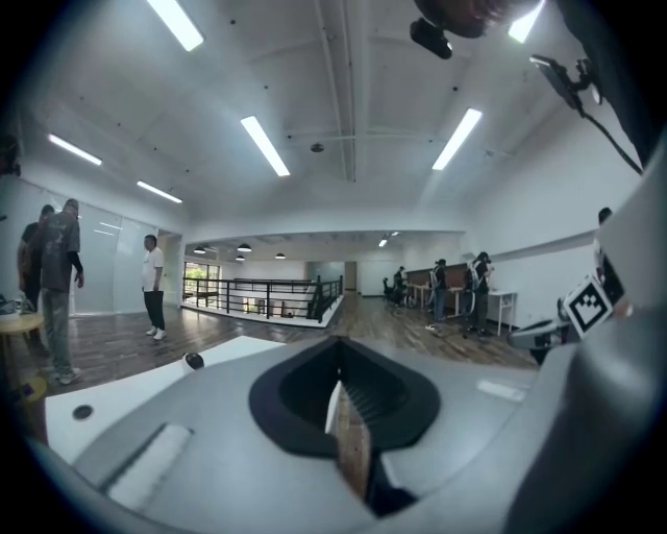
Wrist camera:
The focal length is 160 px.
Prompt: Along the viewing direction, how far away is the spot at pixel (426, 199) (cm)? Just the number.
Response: 296

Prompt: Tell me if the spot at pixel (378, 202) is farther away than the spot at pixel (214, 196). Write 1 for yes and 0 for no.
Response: 0

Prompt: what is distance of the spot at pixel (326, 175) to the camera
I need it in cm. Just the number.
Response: 307

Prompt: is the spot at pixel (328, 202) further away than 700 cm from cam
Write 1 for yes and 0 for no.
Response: 0

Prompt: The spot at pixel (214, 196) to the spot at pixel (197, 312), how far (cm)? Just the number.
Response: 311

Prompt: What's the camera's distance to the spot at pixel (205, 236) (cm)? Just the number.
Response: 345

